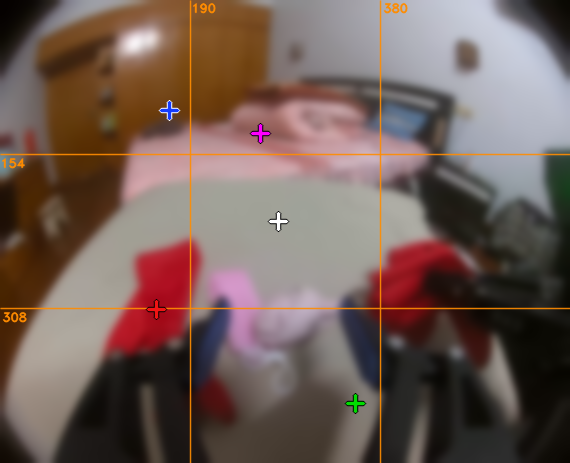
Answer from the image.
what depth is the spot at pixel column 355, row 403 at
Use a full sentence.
The camera is separated from the spot at pixel column 355, row 403 by 11.7 cm.
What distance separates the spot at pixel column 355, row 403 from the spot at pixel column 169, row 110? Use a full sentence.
A straight line from the spot at pixel column 355, row 403 to the spot at pixel column 169, row 110 would be 325.4 cm long.
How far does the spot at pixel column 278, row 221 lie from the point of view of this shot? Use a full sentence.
The spot at pixel column 278, row 221 has a depth from the camera of 29.9 cm.
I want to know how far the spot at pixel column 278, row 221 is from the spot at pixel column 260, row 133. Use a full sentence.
Measured point to point, the spot at pixel column 278, row 221 and the spot at pixel column 260, row 133 are 104.4 cm apart.
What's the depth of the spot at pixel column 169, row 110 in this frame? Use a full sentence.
The spot at pixel column 169, row 110 appears at a camera distance of 223.0 cm.
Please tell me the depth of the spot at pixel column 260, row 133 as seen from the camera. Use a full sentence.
The distance from the camera to the spot at pixel column 260, row 133 is 114.1 cm.
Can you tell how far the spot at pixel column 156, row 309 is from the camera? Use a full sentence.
The image puts the spot at pixel column 156, row 309 at a depth of 15.6 cm.
